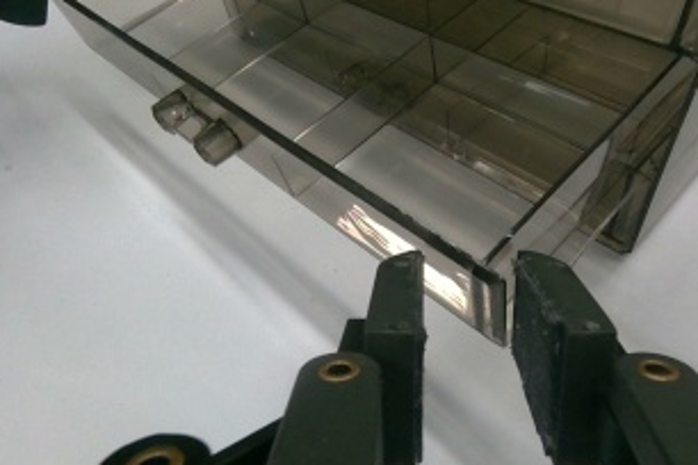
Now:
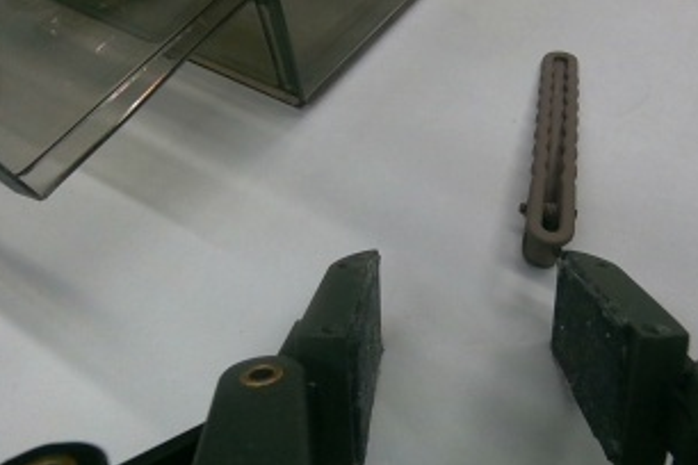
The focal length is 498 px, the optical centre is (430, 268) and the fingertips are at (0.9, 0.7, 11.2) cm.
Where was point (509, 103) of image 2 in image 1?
out of view
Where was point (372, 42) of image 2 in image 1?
[676, 194]
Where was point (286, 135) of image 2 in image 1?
[610, 277]
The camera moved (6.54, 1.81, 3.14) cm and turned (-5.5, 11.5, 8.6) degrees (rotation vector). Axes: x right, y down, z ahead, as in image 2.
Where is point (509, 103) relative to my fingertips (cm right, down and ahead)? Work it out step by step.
Match in image 1: out of view, so can't triangulate
Estimated depth ≈ 14.7 cm
Right of the camera = (x − centre x) × depth / focal length = (509 − 430) × 14.7 / 498 = 2.3 cm
Down from the camera = (y − centre y) × depth / focal length = (103 − 268) × 14.7 / 498 = -4.9 cm
From the fingertips = (right, down, depth) − fingertips = (2.3, -4.9, 14.7) − (0.9, 0.7, 11.2) = (1.4, -5.6, 3.5) cm
Between the fingers? no
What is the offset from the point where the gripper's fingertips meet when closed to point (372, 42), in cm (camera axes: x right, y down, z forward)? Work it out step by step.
Match in image 1: (676, 194)
Lens distortion: small
Corrected for the turn = (676, 194) rotated by (5.5, -11.5, -8.6) degrees = (549, 124)
Shift in x = 549 − 372 = 177 px
Pixels from centre = 549 − 430 = 119 px
Depth = (focal length × move right − pixels from centre × move ahead) / shift = (498 × 6.54 − 119 × 3.14) / 177 = (3256.92 − 373.66) / 177 = 2883.26 / 177 = 16.3 cm
Right of the camera = (x − centre x) × depth / focal length = (372 − 430) × 16.3 / 498 = -1.9 cm
Down from the camera = (y − centre y) × depth / focal length = (42 − 268) × 16.3 / 498 = -7.4 cm
From the fingertips = (right, down, depth) − fingertips = (-1.9, -7.4, 16.3) − (0.9, 0.7, 11.2) = (-2.8, -8.1, 5.1) cm
Between the fingers? no
